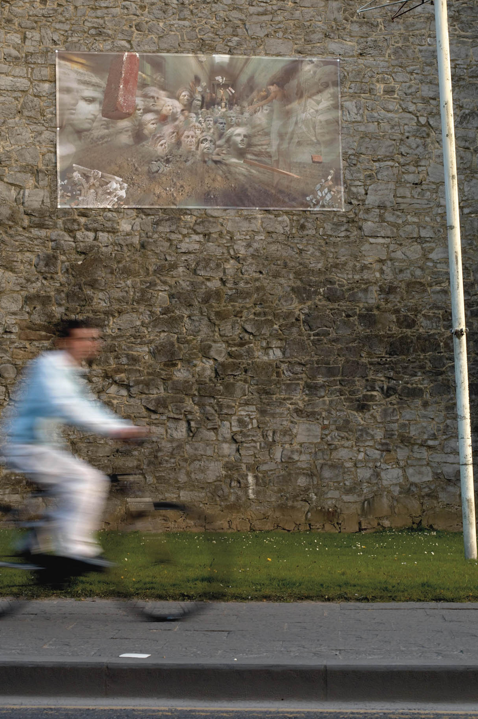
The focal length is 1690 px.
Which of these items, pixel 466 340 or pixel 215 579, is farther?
pixel 466 340

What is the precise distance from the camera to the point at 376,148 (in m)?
23.8

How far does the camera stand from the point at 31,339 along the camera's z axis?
900 inches

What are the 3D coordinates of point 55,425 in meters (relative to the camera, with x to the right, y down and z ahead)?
(-1.32, 0.47, 12.18)

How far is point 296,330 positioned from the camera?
23361mm

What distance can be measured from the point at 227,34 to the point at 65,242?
3.70m

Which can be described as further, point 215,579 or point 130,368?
point 130,368

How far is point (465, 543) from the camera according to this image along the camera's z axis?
17326 millimetres

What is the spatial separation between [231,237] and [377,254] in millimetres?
2071

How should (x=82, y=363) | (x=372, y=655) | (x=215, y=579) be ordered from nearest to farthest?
(x=372, y=655) → (x=215, y=579) → (x=82, y=363)

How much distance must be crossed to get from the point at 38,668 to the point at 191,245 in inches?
542

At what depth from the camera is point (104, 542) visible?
1473cm

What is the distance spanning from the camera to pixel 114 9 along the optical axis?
23.3 meters

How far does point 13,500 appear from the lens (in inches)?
889

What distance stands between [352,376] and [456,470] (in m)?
1.96

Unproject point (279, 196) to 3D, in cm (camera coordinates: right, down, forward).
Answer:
(56, -227, 2348)

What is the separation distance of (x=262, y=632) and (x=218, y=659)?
149 centimetres

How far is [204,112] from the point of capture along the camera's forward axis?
923 inches

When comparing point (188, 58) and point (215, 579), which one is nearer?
point (215, 579)

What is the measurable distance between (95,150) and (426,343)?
531 cm

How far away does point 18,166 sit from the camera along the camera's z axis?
75.4 ft

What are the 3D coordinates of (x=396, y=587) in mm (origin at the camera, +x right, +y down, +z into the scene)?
(1324, 1916, 14190)

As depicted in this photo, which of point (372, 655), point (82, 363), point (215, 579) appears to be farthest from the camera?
point (82, 363)
